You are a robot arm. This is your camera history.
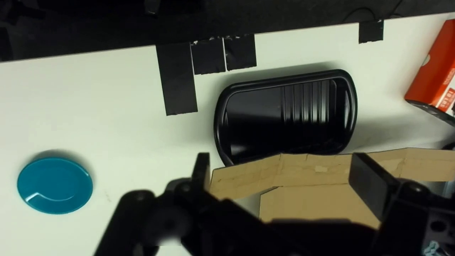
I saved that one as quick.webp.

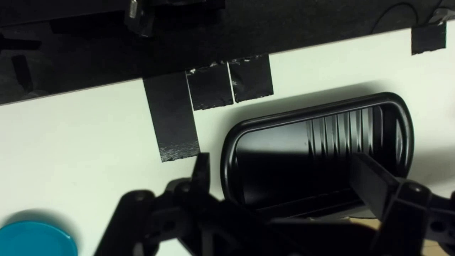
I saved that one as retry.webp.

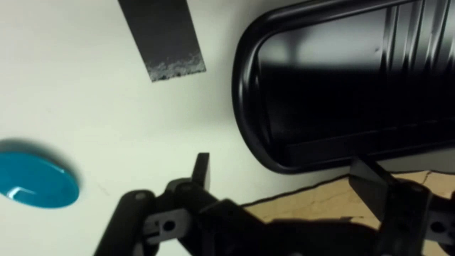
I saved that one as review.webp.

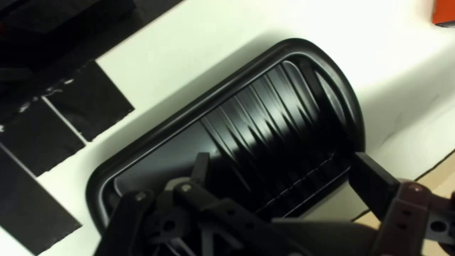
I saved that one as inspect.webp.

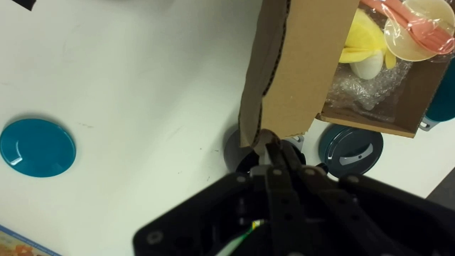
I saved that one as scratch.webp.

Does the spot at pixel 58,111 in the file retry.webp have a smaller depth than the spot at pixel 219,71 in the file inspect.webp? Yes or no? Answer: No.
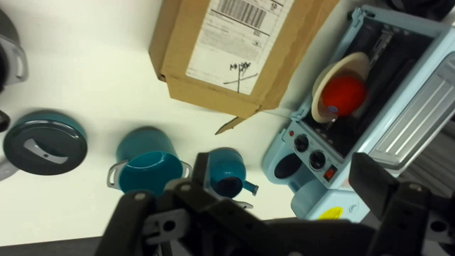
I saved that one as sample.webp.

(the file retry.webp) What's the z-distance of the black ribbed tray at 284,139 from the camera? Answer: 349 mm.
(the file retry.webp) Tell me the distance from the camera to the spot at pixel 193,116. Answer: 328 mm.
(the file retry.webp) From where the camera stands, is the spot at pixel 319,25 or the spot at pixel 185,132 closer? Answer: The spot at pixel 185,132.
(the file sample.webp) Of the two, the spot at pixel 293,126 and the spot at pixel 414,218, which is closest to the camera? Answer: The spot at pixel 414,218.
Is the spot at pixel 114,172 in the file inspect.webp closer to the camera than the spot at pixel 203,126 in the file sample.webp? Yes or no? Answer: Yes.
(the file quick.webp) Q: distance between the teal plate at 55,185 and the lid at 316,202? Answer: 412 mm.
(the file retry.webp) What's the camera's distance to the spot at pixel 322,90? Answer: 341 mm.
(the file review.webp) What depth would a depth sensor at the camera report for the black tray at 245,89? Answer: 207 mm.
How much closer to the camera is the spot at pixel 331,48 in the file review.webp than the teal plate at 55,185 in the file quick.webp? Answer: 186 mm.
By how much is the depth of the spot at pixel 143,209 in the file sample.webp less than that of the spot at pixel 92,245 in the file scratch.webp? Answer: 387 mm.
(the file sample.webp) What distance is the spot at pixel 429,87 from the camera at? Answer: 431 mm.
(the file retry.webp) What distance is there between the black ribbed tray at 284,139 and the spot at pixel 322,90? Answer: 80 mm.
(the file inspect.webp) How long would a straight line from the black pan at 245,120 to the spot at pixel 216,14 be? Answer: 98 mm.
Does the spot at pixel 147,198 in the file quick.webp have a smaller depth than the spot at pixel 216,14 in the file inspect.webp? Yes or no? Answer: Yes.
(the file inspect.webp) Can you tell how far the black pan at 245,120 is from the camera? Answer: 253 mm.
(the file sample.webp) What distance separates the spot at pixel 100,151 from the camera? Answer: 487 mm.
